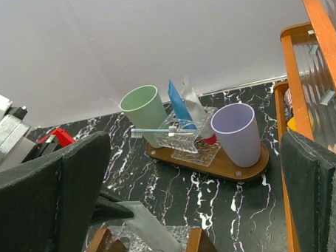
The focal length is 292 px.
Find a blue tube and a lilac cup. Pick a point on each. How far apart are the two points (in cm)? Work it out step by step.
Blue tube: at (178, 102), depth ~ 58.6 cm
Lilac cup: at (235, 133), depth ~ 47.7 cm
Difference in the image plane ~ 11.8 cm
Depth difference = 58.6 - 47.7 = 10.9 cm
Total distance = sqrt(difference in the image plane**2 + depth difference**2) = sqrt(11.8**2 + 10.9**2) = 16.1 cm
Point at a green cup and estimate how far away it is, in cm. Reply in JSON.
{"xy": [144, 109], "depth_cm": 59.0}
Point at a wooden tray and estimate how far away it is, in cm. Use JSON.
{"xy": [238, 170], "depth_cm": 54.4}
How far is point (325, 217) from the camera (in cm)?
9.5
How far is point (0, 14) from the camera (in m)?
0.79
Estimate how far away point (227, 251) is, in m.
0.46
